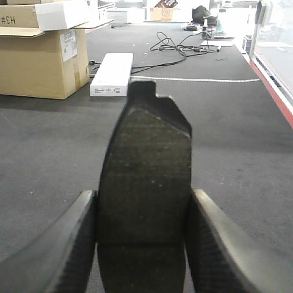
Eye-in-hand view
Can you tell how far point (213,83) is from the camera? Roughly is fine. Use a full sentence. The camera depth at point (213,83) is 1268 millimetres.
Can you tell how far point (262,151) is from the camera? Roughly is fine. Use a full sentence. The camera depth at point (262,151) is 763 millimetres.
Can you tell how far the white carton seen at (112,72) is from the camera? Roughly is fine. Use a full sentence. The camera depth at the white carton seen at (112,72) is 1233 millimetres.
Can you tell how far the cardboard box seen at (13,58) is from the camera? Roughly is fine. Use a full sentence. The camera depth at the cardboard box seen at (13,58) is 1038 millimetres.
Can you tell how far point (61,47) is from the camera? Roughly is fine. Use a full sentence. The camera depth at point (61,47) is 1007 millimetres.
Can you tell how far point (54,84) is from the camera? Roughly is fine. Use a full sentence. The camera depth at point (54,84) is 1059 millimetres.
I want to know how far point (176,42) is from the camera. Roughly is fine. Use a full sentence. The distance between the lens and point (176,42) is 2178 millimetres.
